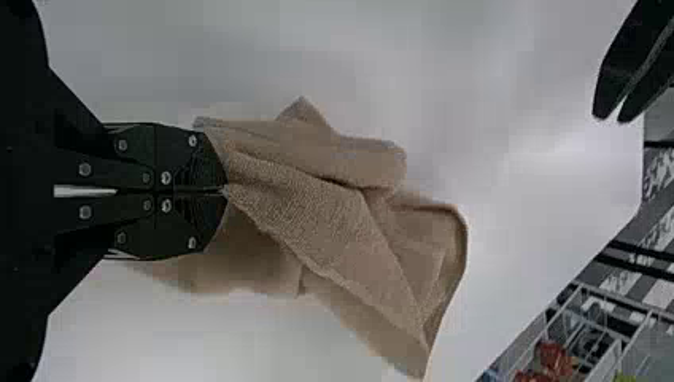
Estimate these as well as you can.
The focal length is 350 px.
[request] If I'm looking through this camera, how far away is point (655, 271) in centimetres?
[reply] It's roughly 200.8 centimeters from the lens.
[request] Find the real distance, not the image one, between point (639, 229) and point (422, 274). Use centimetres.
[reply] Straight line: 376.8 centimeters.
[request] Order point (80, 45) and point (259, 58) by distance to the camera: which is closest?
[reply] Point (80, 45) is closer.
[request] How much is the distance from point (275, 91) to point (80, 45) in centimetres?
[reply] 13.4 centimeters
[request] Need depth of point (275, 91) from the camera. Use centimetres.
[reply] 29.3 centimeters or so.
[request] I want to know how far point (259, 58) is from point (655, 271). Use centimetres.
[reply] They're about 263.8 centimeters apart.
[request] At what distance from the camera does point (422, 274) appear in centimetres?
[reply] Its depth is about 34.7 centimeters.
